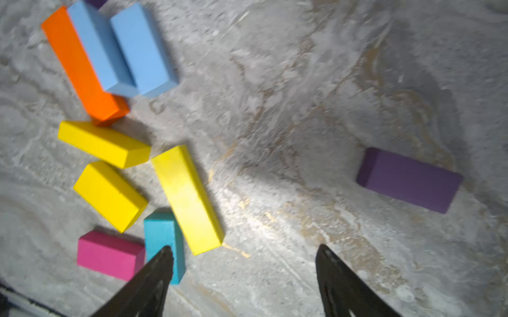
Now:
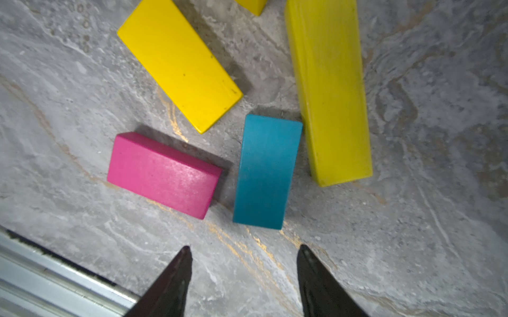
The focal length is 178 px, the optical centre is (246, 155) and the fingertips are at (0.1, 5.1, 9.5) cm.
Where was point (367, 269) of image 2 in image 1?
[253, 304]
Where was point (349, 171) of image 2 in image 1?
[207, 244]
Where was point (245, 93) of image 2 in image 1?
[149, 201]
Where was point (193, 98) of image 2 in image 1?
[114, 215]
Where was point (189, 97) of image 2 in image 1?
[112, 214]
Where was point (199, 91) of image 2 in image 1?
[117, 211]
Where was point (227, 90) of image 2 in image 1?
[130, 209]
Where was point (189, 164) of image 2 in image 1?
[122, 250]
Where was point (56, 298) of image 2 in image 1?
out of view
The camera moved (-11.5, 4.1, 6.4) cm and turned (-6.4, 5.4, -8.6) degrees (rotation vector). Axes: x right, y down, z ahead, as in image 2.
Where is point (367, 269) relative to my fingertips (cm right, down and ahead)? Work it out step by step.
In image 1: (253, 304)
Lens distortion: small
Without the rotation = (253, 304) rotated by (6.4, -5.4, 8.6) degrees = (217, 272)
Disparity in x = 217 - 367 = -150 px
Pixels from centre = 217 - 246 = -29 px
Depth = (focal length × move right - pixels from centre × move ahead) / disparity = (178 × (-11.5) - (-29) × 6.4) / (-150) = (-2047 - (-185.6)) / (-150) = -1861.4 / (-150) = 12.4 cm
Right of the camera ≈ 8.4 cm
Down from the camera ≈ 7.4 cm
Offset = (right, down, depth) - fingertips = (8.4, 7.4, 12.4) - (0.1, 5.1, 9.5) = (8.3, 2.3, 2.9) cm
Between the fingers? no
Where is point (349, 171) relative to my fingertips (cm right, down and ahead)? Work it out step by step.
In image 1: (207, 244)
Lens distortion: small
Without the rotation = (207, 244) rotated by (6.4, -5.4, 8.6) degrees = (180, 215)
Disparity in x = 180 - 349 = -169 px
Pixels from centre = 180 - 246 = -66 px
Depth = (focal length × move right - pixels from centre × move ahead) / disparity = (178 × (-11.5) - (-66) × 6.4) / (-169) = (-2047 - (-422.4)) / (-169) = -1624.6 / (-169) = 9.6 cm
Right of the camera = (x - centre x) × depth / focal length = (349 - 246) × 9.6 / 178 = 5.6 cm
Down from the camera = (y - centre y) × depth / focal length = (171 - 155) × 9.6 / 178 = 0.9 cm
Offset = (right, down, depth) - fingertips = (5.6, 0.9, 9.6) - (0.1, 5.1, 9.5) = (5.5, -4.2, 0.1) cm
Between the fingers? no
